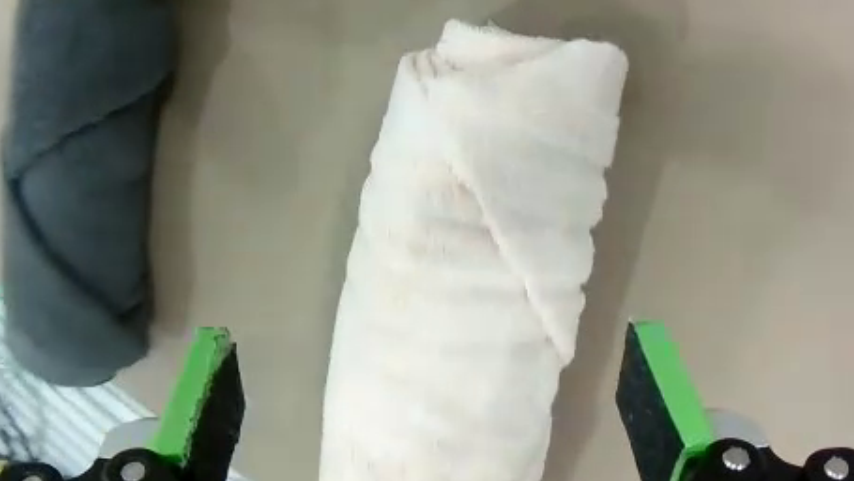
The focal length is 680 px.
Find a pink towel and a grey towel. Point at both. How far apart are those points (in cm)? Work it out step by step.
Pink towel: at (468, 350), depth ≈ 19.3 cm
Grey towel: at (85, 162), depth ≈ 25.9 cm
Difference in the image plane ≈ 16.7 cm
Depth difference = 25.9 − 19.3 = 6.6 cm
Total distance = √(difference in the image plane² + depth difference²) = √(16.7² + 6.6²) = 18.0 cm
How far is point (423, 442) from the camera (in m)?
0.200
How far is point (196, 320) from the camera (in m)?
0.322
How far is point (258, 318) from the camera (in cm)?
30.5
